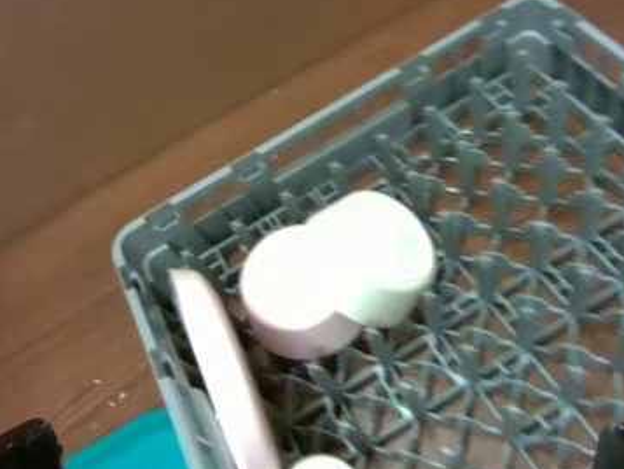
Is pixel [472, 135] farther from the camera than pixel [546, 342], or is it the other way around?
Answer: pixel [472, 135]
What's the range from the camera to pixel [263, 457] in centimeters? Digits only.
Answer: 36.1
Guess how far pixel [182, 256] is from the lens. In centimeters, please. Digits only.
Answer: 53.7
Using depth, how far is pixel [285, 98] from pixel [53, 375] in centimeters? Digits only.
Answer: 42.0
Please determine whether pixel [285, 98] is closer to the camera than pixel [53, 375]. (Y/N)
Answer: N.
Estimate the camera's range to pixel [116, 149]. In centimeters, please. Digits only.
Answer: 70.8
